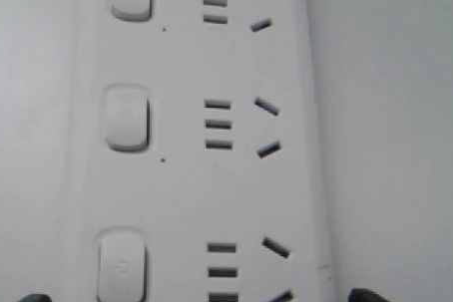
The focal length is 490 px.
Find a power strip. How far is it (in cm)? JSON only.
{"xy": [194, 301], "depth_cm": 11.8}
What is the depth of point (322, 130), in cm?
17.5
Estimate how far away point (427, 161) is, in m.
0.177
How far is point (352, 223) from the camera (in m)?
0.164
